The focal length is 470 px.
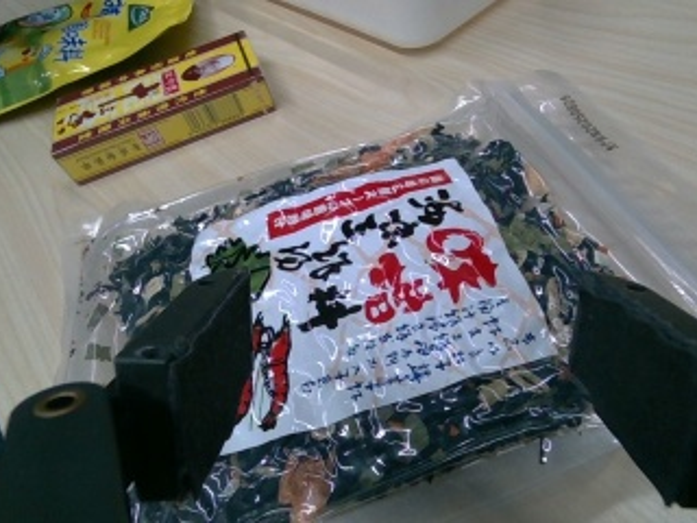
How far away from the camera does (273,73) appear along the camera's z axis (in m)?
0.300

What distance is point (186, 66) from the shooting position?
0.920ft

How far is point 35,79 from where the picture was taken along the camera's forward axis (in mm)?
324

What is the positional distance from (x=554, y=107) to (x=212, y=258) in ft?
0.573

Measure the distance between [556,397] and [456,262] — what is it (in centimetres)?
5.5

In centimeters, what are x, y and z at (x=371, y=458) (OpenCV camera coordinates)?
(0.7, 5.7, 13.7)

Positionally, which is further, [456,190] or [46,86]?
[46,86]

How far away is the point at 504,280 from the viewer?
6.26 inches

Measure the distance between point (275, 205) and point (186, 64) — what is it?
137mm

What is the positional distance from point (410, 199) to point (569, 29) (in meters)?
0.164

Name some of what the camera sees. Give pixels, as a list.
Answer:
- crinkly clear bag (362, 317)

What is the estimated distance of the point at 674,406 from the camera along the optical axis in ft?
0.223

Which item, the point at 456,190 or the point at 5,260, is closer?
the point at 456,190

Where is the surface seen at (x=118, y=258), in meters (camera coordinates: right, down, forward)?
(-0.108, -0.002, 0.225)

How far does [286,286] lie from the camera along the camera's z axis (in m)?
0.177

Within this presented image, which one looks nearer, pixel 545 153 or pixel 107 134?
pixel 545 153

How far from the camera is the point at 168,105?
259 mm

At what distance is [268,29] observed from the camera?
13.26 inches
